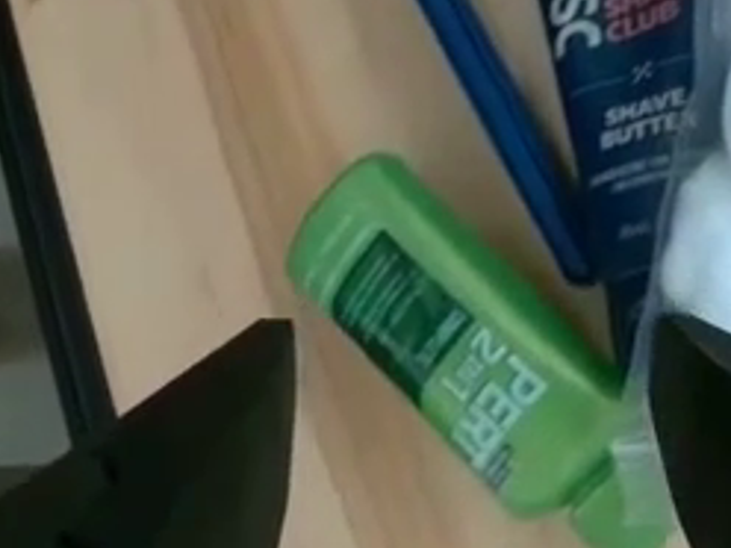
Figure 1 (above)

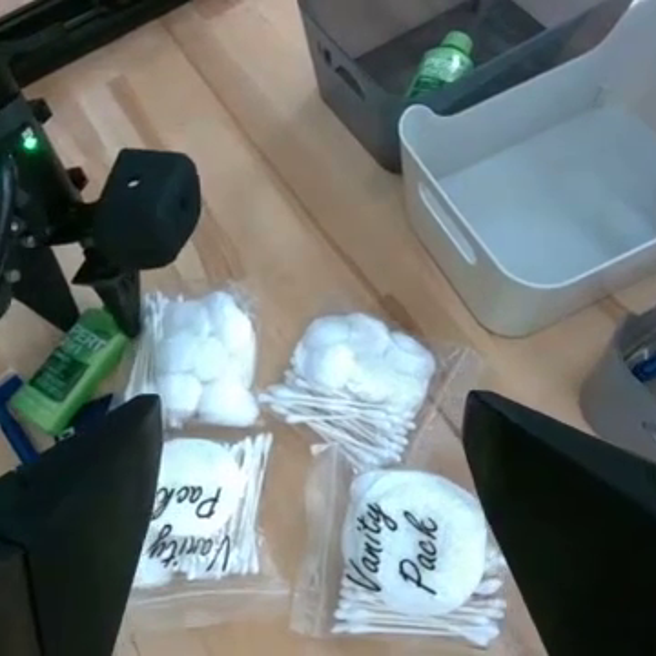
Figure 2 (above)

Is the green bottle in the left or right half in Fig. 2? left
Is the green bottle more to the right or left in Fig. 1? right
